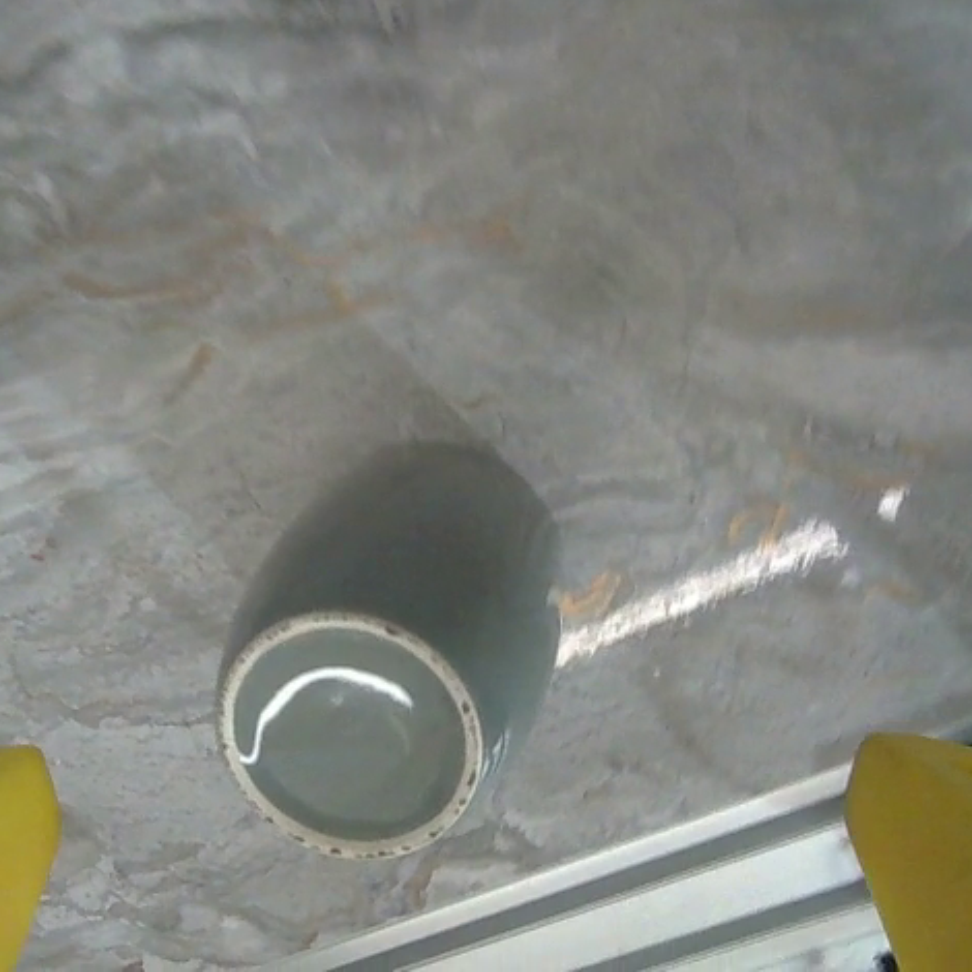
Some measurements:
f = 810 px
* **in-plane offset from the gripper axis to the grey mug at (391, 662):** Left by 0.011 m; down by 0.022 m
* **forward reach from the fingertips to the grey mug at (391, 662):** 0.050 m
